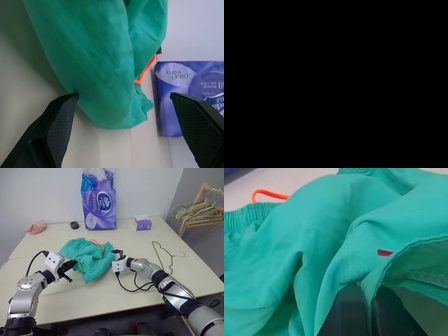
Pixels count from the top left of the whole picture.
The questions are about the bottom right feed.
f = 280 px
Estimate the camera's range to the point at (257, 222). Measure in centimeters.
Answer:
~26.4cm
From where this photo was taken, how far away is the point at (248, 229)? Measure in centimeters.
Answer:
~25.0cm
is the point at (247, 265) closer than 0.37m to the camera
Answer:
yes
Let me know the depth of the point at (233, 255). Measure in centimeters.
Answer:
~22.8cm
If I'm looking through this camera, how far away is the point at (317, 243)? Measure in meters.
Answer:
~0.142m
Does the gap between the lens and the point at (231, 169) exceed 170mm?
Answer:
yes
